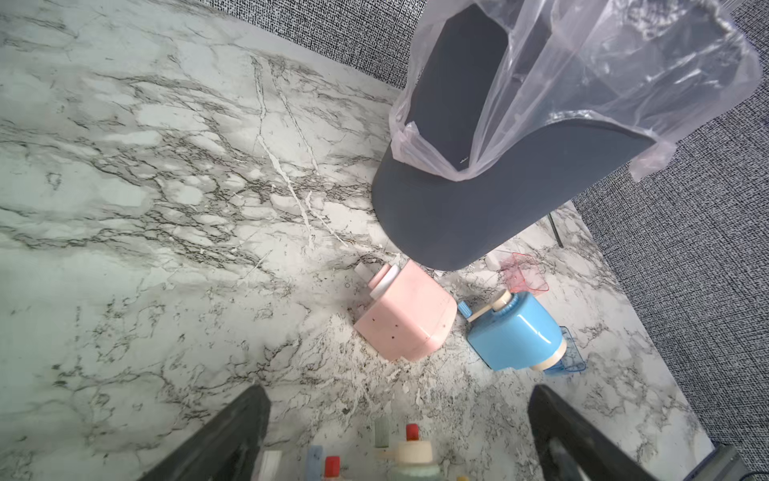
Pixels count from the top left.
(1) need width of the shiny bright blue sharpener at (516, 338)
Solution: 90 millimetres.
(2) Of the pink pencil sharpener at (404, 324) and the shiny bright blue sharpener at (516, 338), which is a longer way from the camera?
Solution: The shiny bright blue sharpener.
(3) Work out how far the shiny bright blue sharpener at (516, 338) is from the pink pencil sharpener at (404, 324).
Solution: 137 millimetres.
